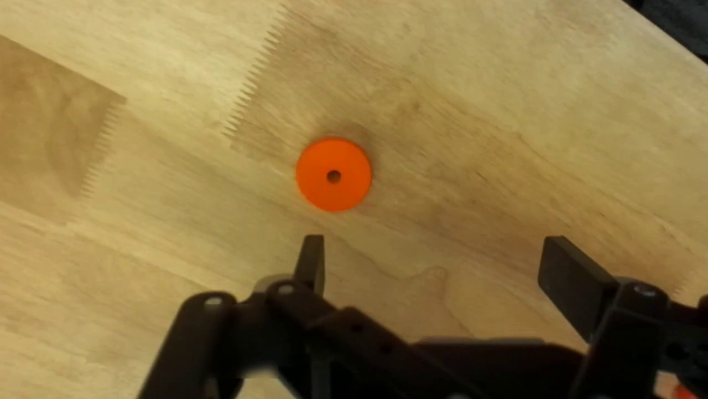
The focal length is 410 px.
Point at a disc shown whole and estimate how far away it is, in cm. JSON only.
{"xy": [334, 193], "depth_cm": 19.7}
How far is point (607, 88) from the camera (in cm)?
19.8
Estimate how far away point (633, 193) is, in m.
0.218
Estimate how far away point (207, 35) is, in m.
0.178
